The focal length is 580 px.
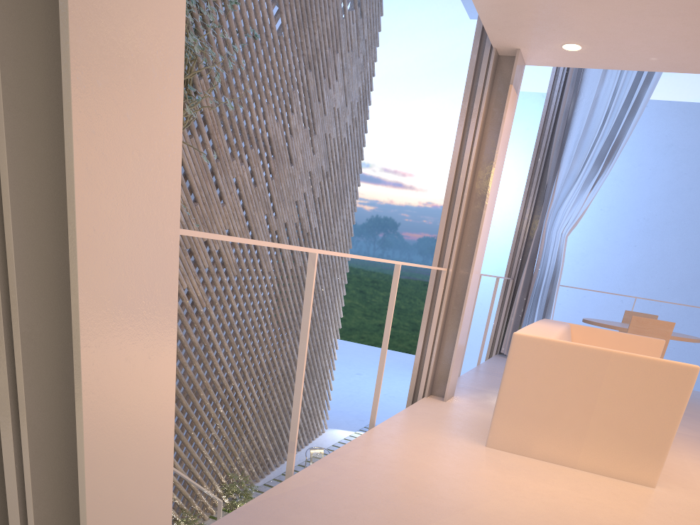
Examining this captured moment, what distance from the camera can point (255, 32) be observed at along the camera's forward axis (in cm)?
399

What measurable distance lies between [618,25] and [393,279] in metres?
0.91

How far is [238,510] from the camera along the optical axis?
1.05 m

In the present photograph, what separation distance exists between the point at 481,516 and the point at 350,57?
4943mm

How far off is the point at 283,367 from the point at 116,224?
440 cm

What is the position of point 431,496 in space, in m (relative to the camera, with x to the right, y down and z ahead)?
(0.19, 0.51, 1.26)

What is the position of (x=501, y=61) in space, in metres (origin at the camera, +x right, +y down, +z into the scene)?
(0.51, -0.62, 2.38)

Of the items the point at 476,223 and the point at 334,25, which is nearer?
the point at 476,223

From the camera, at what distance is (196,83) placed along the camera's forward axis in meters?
3.43

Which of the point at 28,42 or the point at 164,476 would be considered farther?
the point at 164,476

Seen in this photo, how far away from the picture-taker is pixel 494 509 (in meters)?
1.23

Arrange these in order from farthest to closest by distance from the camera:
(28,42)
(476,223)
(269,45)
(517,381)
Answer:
(269,45) → (476,223) → (517,381) → (28,42)

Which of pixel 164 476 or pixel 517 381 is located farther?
pixel 517 381

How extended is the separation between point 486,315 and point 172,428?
9.89 meters

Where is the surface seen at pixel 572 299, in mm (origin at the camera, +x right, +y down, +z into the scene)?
(3529, 558, 9774)

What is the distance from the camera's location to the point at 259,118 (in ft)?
13.7

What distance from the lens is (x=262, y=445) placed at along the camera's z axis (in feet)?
15.3

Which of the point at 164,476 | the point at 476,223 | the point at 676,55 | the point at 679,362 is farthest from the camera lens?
the point at 476,223

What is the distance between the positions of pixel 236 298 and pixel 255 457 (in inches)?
56.9

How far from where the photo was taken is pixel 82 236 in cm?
59

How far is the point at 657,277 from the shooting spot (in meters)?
9.35

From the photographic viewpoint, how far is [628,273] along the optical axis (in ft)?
31.2

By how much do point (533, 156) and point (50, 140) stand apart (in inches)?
146
